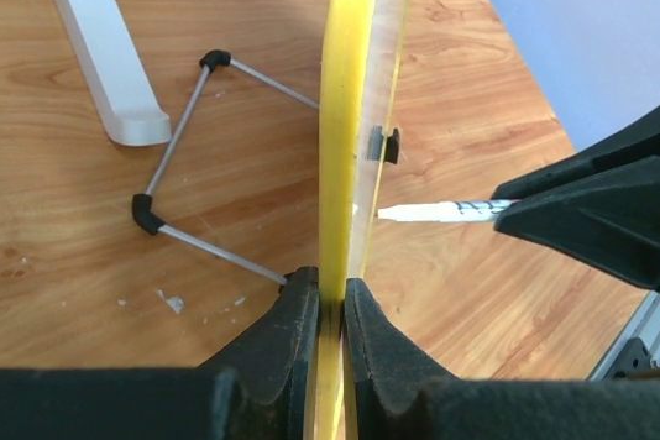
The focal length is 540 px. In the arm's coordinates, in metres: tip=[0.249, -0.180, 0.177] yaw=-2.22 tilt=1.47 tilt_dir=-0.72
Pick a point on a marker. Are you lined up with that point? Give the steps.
Marker: pixel (456, 211)
Where the gripper would land if it went straight down: (141, 400)
Offset right in the picture: about 0.089 m
Offset up in the picture: about 0.074 m
Picture right, in the arm's axes = (cos(yaw), sin(yaw)) = (cos(-2.22), sin(-2.22)) = (-0.605, -0.797)
Picture up, in the arm's axes = (-sin(yaw), cos(yaw)) = (0.797, -0.605)
Move = offset right * picture right + offset up * picture up = 0.089 * (-0.605, -0.797) + 0.074 * (0.797, -0.605) = (0.005, -0.116) m
Goal = tip + move = (0.249, -0.180) + (0.005, -0.116) = (0.254, -0.296) m
Length of the move = sqrt(0.005^2 + (-0.116)^2) = 0.116 m
Lined up (within 0.02 m)? 0.116 >= 0.02, so no
